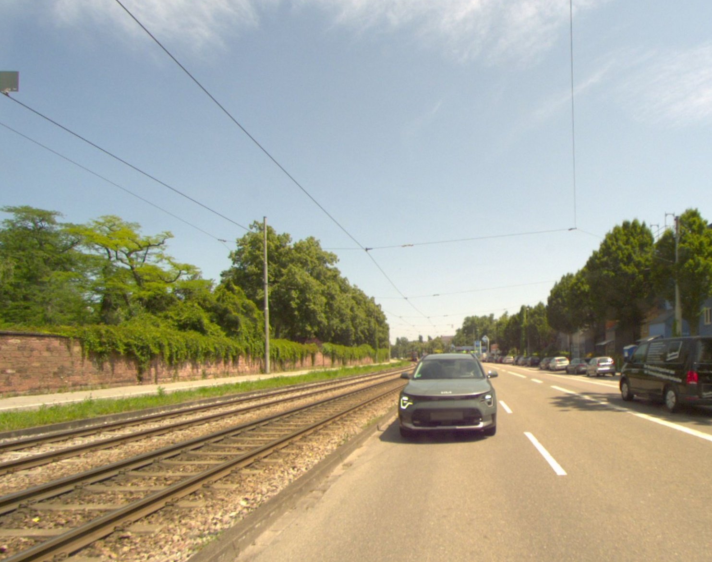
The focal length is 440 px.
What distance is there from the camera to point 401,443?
305 inches

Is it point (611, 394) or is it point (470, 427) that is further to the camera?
point (611, 394)

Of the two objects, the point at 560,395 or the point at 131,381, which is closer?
the point at 560,395

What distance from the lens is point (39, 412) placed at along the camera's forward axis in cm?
1370

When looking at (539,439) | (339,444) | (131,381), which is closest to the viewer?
(539,439)

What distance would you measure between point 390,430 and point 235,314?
23245mm

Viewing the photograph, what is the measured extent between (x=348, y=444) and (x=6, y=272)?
3269 centimetres

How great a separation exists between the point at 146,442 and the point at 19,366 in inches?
395

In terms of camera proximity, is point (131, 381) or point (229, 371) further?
point (229, 371)

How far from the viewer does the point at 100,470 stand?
7.51 m

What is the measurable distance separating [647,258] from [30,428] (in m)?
38.7

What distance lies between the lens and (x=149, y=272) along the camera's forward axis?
45.0 metres

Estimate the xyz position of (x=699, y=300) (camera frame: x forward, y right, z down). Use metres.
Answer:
(24.08, 22.00, 0.83)

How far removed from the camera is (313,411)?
536 inches

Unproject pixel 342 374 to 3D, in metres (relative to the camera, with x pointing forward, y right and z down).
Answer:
(32.79, -0.81, 6.91)

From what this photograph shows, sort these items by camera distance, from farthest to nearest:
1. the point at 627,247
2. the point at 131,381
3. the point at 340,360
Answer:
the point at 340,360, the point at 627,247, the point at 131,381

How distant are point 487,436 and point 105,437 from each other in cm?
820

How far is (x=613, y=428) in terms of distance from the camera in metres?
7.75

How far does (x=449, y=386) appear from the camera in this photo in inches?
314

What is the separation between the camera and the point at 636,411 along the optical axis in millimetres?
9865

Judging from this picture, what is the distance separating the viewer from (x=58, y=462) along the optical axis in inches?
300

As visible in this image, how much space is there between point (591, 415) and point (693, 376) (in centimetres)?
257

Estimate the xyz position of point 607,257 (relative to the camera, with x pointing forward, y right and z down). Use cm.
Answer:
(3521, 2190, -237)
